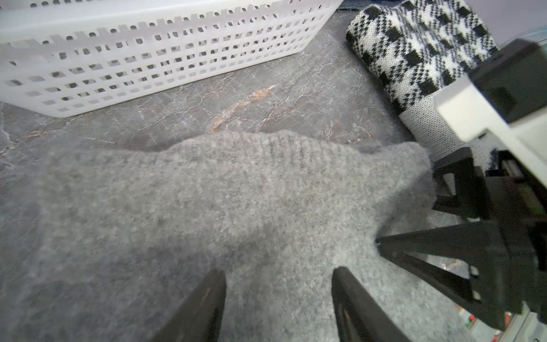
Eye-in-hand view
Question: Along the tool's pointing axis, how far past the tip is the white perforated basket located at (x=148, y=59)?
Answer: approx. 103 mm

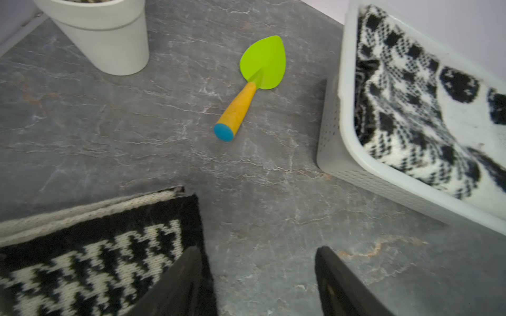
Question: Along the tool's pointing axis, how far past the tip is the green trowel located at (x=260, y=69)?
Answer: approx. 252 mm

